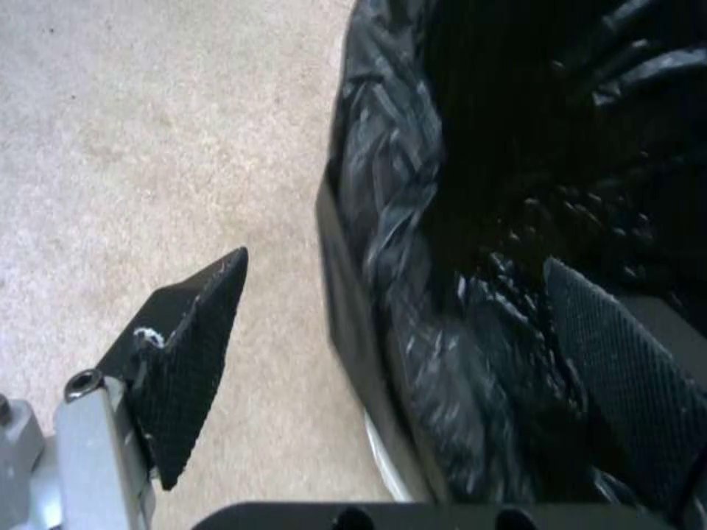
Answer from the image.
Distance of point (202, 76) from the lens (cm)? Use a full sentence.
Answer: Seen from the camera, point (202, 76) lies at a depth of 38.9 centimeters.
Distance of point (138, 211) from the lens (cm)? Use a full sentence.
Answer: Seen from the camera, point (138, 211) lies at a depth of 32.8 centimeters.
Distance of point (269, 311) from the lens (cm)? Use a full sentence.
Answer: Seen from the camera, point (269, 311) lies at a depth of 30.9 centimeters.
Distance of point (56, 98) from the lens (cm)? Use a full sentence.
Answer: Seen from the camera, point (56, 98) lies at a depth of 36.0 centimeters.
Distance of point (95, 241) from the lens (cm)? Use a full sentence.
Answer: Seen from the camera, point (95, 241) lies at a depth of 31.3 centimeters.
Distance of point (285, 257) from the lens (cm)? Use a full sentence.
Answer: Seen from the camera, point (285, 257) lies at a depth of 32.8 centimeters.
